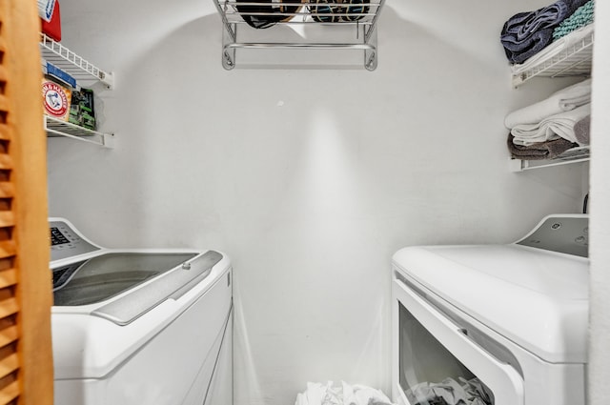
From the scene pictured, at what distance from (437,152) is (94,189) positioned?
4.34ft

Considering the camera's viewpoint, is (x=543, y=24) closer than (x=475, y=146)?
Yes

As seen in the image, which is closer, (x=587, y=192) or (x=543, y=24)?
(x=543, y=24)

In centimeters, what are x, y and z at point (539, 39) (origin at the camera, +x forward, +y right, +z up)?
(110, 76, 53)

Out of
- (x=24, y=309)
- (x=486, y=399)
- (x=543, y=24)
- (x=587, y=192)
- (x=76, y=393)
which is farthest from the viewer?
(x=587, y=192)

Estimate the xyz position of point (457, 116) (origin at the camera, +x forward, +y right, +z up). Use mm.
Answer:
(1315, 595, 333)

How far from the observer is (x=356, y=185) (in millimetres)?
1312

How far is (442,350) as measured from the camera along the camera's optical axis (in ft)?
2.68

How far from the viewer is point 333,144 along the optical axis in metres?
1.30

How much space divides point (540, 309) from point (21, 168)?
0.72 m

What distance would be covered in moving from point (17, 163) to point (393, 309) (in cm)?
118

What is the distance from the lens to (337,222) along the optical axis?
4.31 ft

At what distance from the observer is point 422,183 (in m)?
1.32

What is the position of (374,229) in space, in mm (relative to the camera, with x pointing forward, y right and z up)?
(1316, 269, -104)

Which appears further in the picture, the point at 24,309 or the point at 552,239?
the point at 552,239

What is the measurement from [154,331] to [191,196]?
77 centimetres

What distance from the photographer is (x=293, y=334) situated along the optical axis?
1.31m

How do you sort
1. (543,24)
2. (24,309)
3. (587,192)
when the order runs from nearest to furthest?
(24,309) < (543,24) < (587,192)

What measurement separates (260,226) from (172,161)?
42cm

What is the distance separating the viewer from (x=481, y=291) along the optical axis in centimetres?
67

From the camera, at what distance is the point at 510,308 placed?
0.59 m

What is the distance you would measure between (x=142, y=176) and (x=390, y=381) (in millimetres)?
1244

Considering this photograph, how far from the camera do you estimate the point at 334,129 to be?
1301 mm
